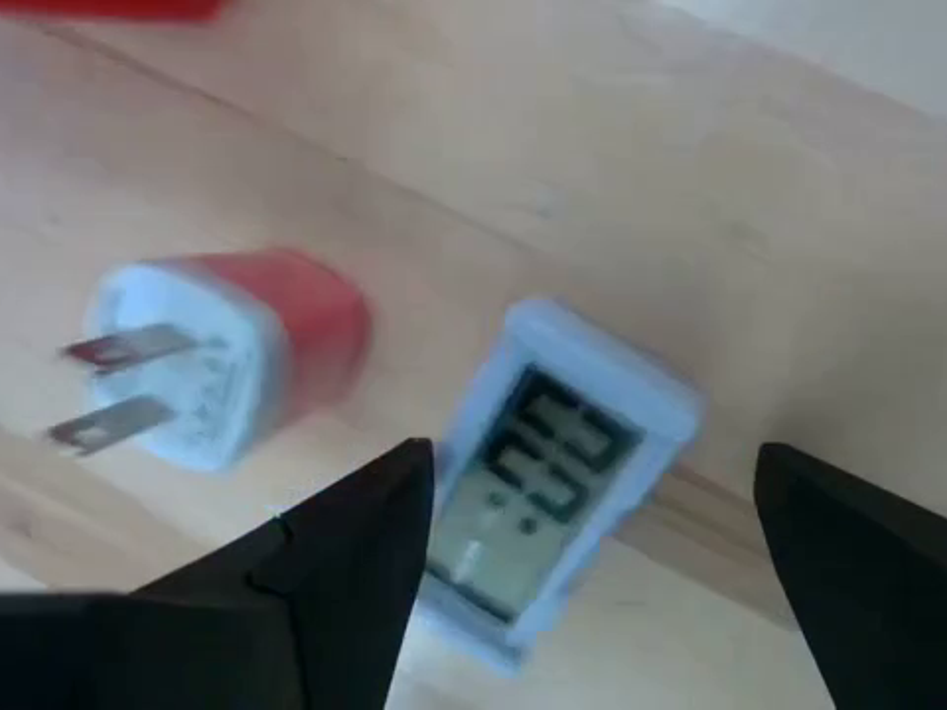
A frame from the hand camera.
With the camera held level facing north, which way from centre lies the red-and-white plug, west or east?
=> west
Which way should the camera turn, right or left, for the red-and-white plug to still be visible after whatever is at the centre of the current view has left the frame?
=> left
